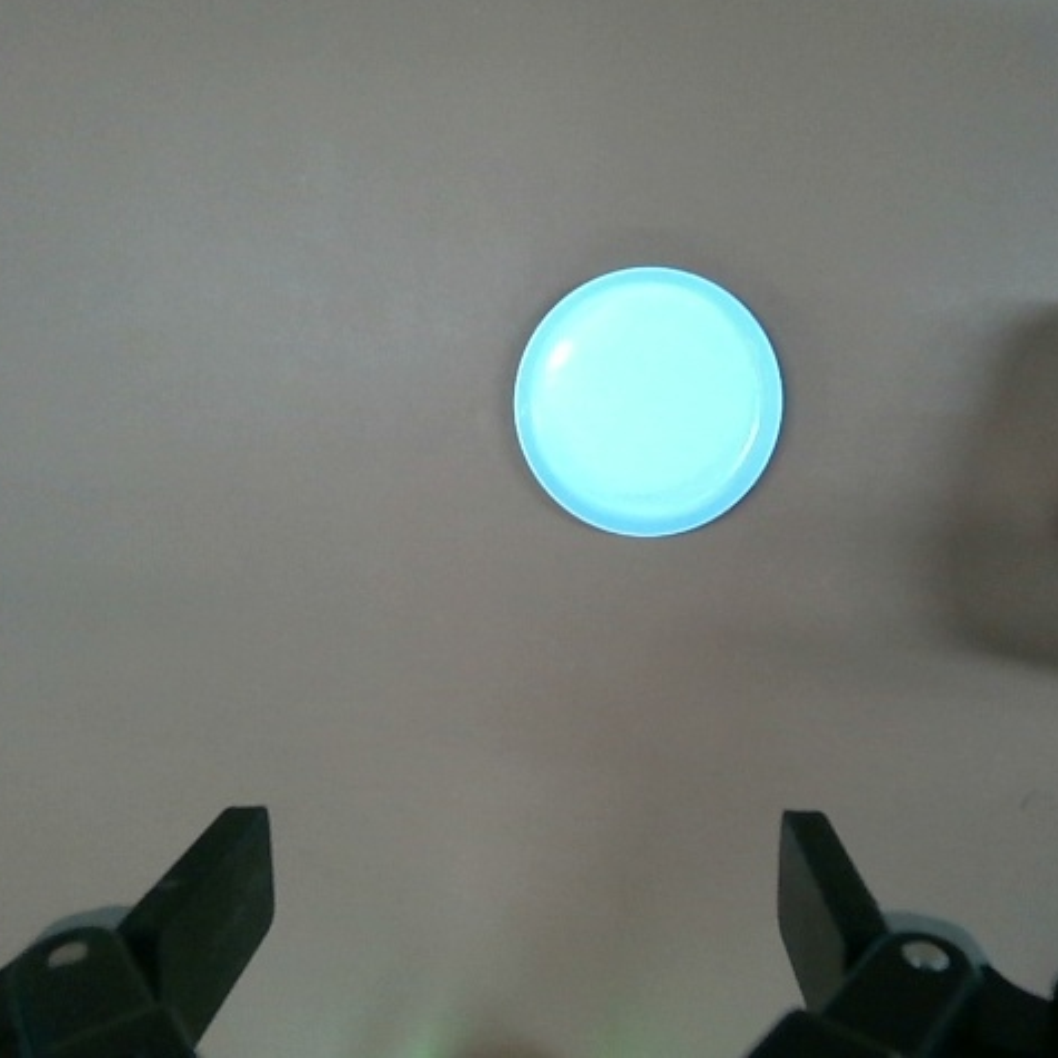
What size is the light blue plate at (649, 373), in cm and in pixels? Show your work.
True span ~ 18.5 cm
Edges: (648, 268), (648, 535)
Span in the image = 535 - 268 = 267 px
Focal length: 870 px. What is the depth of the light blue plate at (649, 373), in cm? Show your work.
Distance from the camera = focal length * true span / span in the image = 870 * 18.5 / 267 = 60.3 cm
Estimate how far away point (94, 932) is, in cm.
11.0
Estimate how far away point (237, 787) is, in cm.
68.1
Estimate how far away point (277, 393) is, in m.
0.631
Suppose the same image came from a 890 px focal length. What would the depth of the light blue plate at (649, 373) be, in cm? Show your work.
Distance from the camera = focal length * true span / span in the image = 890 * 18.5 / 267 = 61.7 cm
